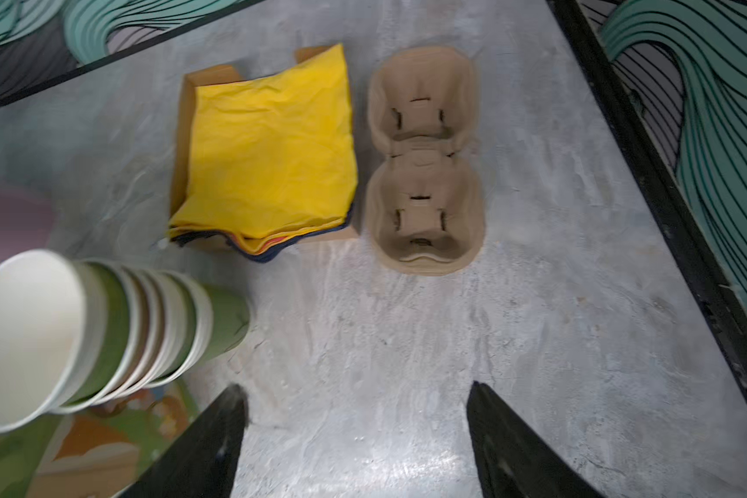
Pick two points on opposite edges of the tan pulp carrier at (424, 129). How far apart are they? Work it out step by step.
Actual span: about 22.8 cm
Edge pixels: (424, 46), (424, 275)
Span in the image = 275 - 46 = 229 px
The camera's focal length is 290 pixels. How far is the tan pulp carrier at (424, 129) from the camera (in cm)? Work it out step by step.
Distance = focal length * actual span / span in the image = 290 * 22.8 / 229 = 28.9 cm
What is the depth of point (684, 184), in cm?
31.0
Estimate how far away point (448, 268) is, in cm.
26.2
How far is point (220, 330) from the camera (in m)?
0.275
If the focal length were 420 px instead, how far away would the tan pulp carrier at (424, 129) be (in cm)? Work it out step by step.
Distance = focal length * actual span / span in the image = 420 * 22.8 / 229 = 41.8 cm
